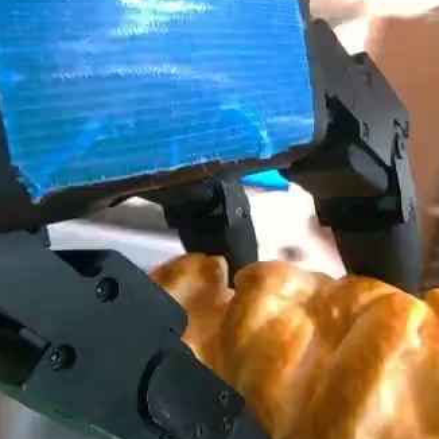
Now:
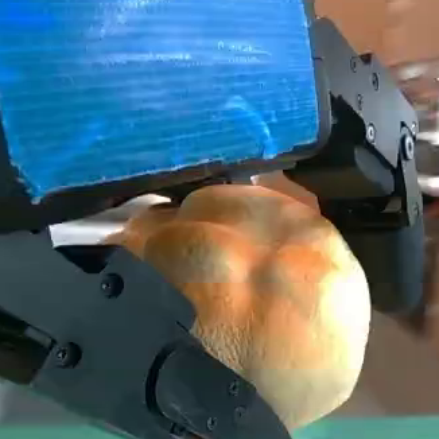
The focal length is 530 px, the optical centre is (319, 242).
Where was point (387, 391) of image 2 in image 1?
out of view
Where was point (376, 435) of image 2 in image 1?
out of view
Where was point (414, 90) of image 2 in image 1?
out of view
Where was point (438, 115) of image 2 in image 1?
out of view
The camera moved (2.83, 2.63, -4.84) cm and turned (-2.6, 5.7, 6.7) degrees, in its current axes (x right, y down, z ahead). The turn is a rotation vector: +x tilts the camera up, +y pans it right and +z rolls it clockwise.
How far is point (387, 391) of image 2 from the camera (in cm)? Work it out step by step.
Same point in image 1: out of view, so can't triangulate
Estimated depth ≈ 224.3 cm
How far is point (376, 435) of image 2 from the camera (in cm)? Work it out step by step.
Same point in image 1: out of view, so can't triangulate
Estimated depth ≈ 54.9 cm
